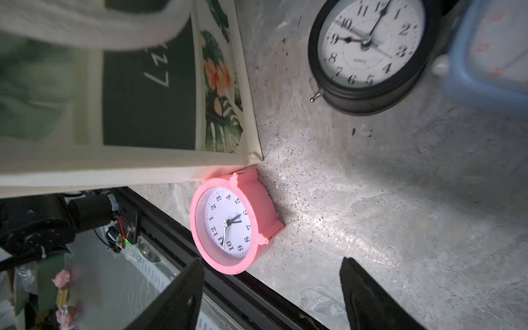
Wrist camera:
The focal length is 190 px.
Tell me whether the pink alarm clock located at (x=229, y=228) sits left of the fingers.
yes
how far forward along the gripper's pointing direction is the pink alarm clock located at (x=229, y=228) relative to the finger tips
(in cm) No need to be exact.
approximately 11 cm
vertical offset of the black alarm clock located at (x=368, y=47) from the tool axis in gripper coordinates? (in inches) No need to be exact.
4 in up
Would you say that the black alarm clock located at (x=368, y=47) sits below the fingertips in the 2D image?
no
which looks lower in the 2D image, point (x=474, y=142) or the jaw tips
the jaw tips
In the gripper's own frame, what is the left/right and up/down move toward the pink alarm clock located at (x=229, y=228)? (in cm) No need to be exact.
5 cm to the left and 8 cm down
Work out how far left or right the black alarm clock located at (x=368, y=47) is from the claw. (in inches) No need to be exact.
3 in to the right
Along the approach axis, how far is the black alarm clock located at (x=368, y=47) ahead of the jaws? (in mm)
approximately 99 mm
